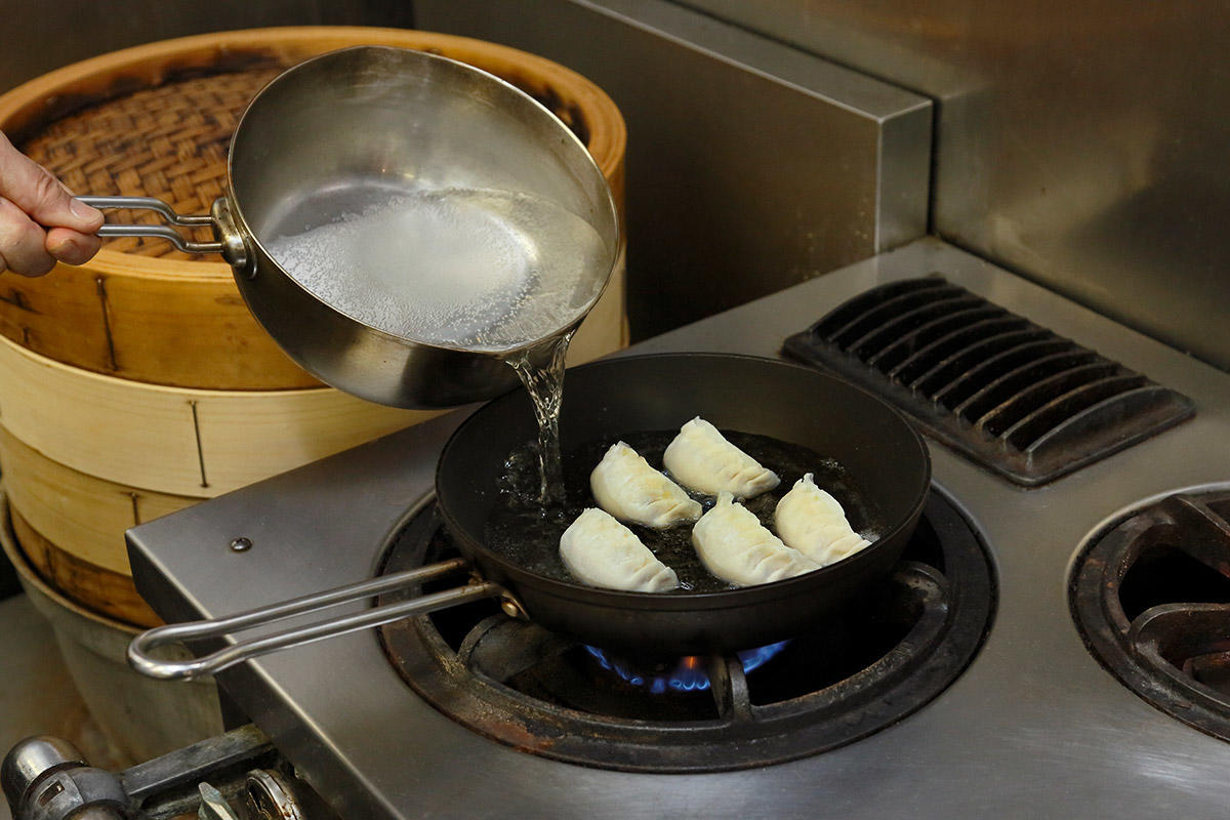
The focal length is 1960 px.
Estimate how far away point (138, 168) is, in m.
1.333
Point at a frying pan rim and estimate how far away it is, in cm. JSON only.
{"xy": [687, 598], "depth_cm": 91.3}
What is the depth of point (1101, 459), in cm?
111.4
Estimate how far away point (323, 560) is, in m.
1.061
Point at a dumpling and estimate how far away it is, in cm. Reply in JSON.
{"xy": [744, 547], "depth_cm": 101.1}
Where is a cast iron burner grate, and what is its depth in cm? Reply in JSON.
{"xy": [736, 703], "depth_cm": 94.0}
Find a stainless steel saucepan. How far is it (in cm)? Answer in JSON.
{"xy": [362, 164], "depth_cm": 114.3}
